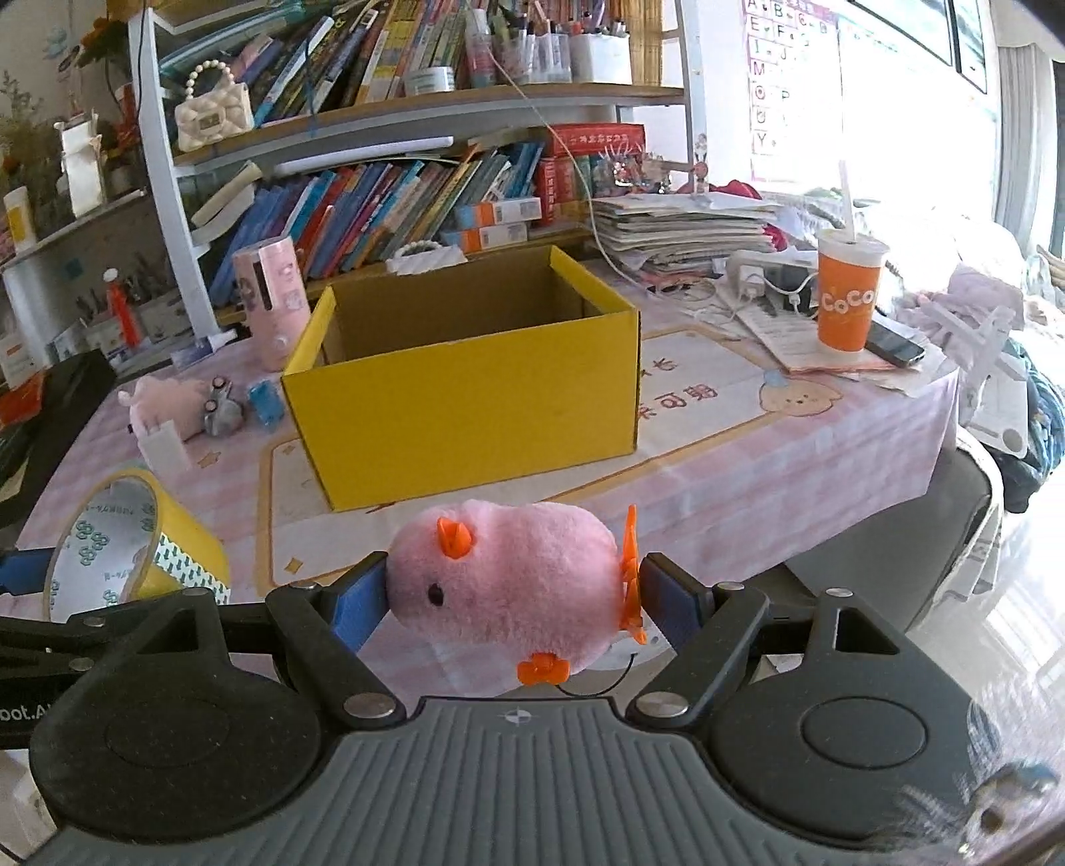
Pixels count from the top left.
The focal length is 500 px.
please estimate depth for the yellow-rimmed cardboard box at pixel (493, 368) The depth is 12.6 inches.
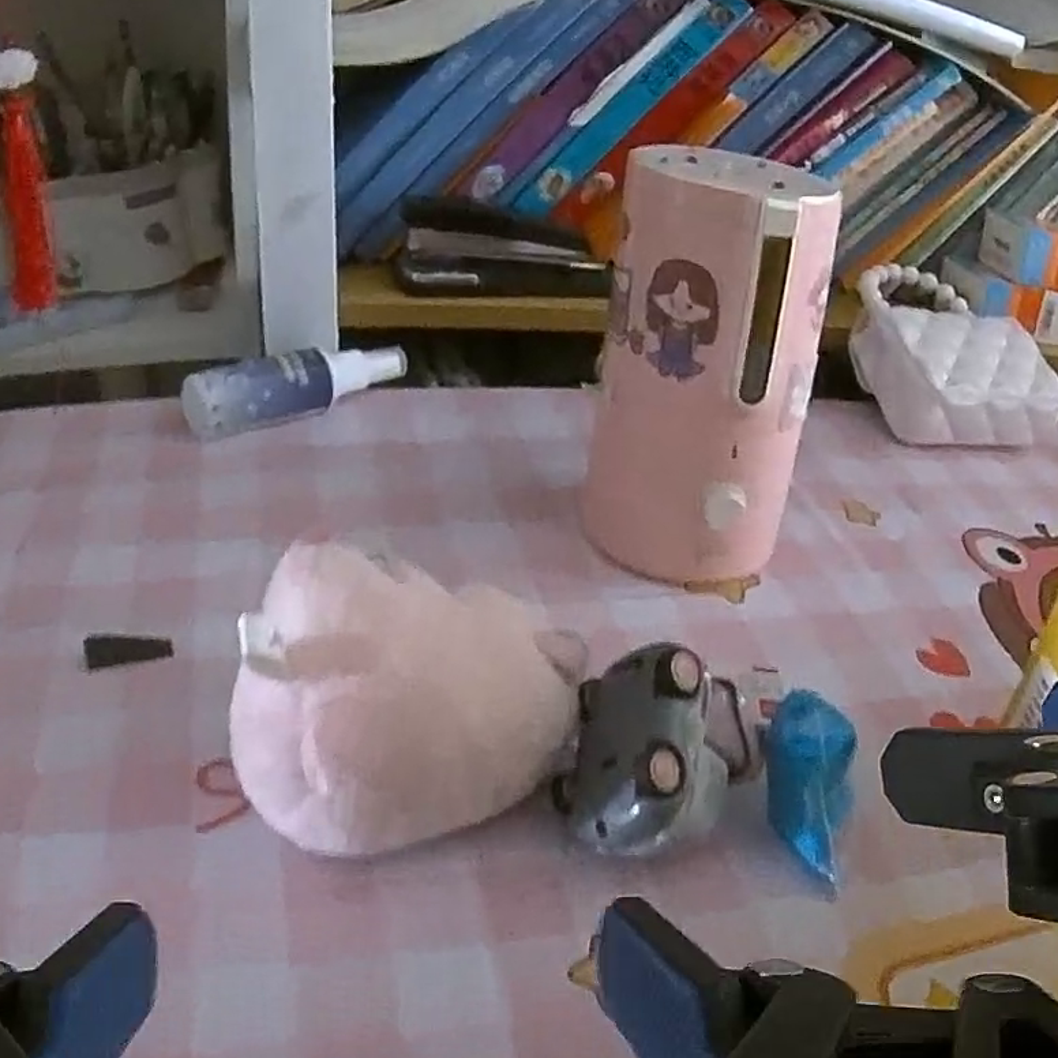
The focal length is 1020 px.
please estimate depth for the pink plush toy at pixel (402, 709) The depth is 10.1 inches.
